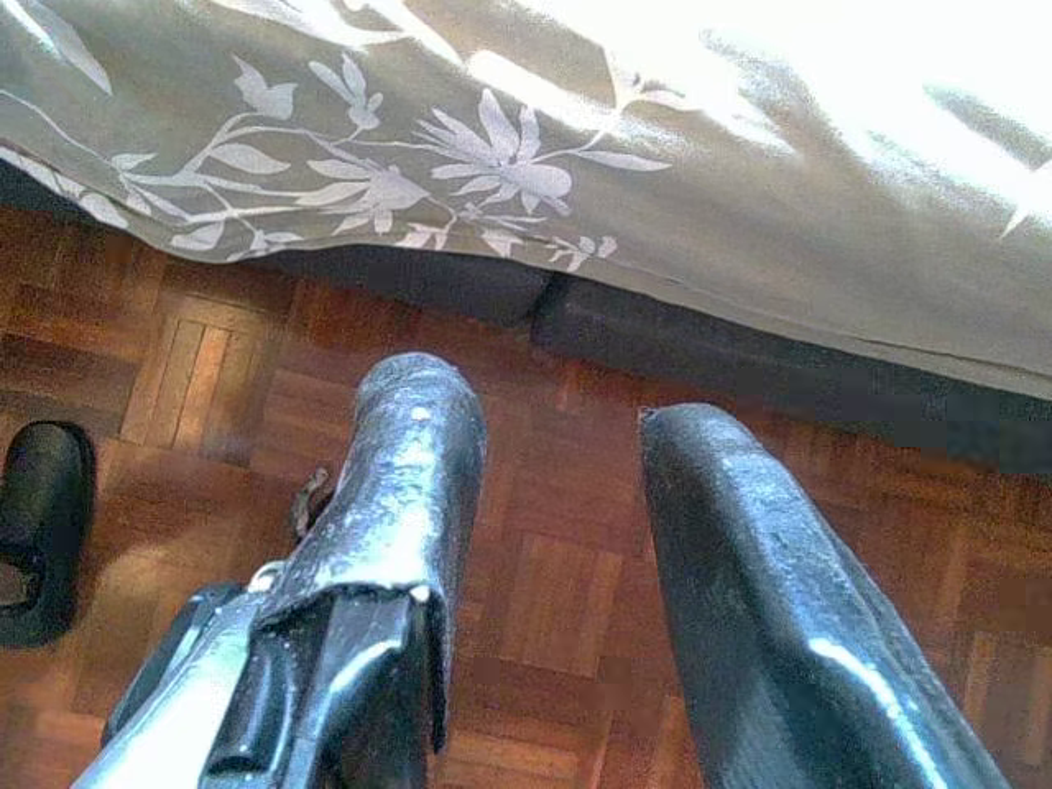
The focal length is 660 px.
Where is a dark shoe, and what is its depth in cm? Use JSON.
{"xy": [41, 526], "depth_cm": 63.2}
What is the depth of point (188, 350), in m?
0.669
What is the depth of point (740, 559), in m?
0.064
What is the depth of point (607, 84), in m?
0.287
